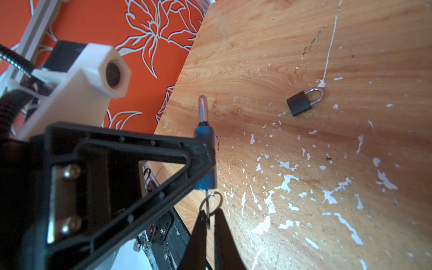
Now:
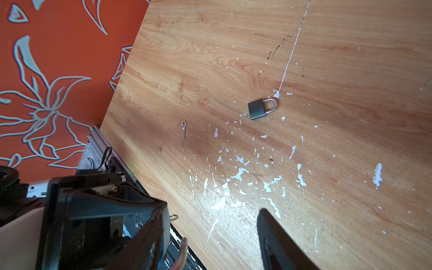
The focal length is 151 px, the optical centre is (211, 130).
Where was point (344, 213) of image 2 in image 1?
out of view
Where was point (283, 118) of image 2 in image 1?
[335, 106]
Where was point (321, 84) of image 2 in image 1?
[382, 56]
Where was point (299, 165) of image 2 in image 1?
[375, 159]
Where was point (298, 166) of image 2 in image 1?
[374, 162]
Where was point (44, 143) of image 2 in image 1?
hidden
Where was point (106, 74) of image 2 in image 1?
[153, 110]
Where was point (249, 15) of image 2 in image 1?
[277, 26]
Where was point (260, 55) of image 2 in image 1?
[294, 53]
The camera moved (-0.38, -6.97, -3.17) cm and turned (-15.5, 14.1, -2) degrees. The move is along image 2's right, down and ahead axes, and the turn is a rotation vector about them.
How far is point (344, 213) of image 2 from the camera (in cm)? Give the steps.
In image 1: out of view, so can't triangulate
Depth ≈ 21.3 cm
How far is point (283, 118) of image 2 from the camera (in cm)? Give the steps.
In image 1: (335, 106)
Lens distortion: small
Without the rotation = (335, 106) rotated by (15.5, -14.1, 2) degrees = (290, 72)
Disparity in y = 72 − 118 = -46 px
Pixels from centre = 72 − 130 = -58 px
Depth = (focal length × move down − pixels from centre × move ahead) ÷ disparity = (151 × (-6.97) − (-58) × (-3.17)) ÷ (-46) = (-1052.47 − 183.86) ÷ (-46) = -1236.33 ÷ (-46) = 26.9 cm
